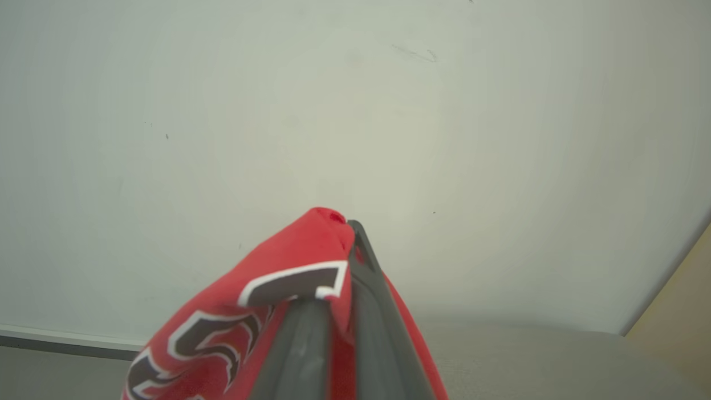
Range to point (124, 327)? -> 54.5 cm
Determine the distance from point (135, 88) to point (539, 238). -> 73.6 cm
Can you tell if point (640, 306) is closer to the camera than point (58, 146)? (Y/N) -> N
how far away is point (539, 238) from the camera in this shot -> 53.9 cm
Depth reading at point (285, 112)? -> 43.2 cm
What is the distance between the camera and point (296, 73)? -> 41.4 cm
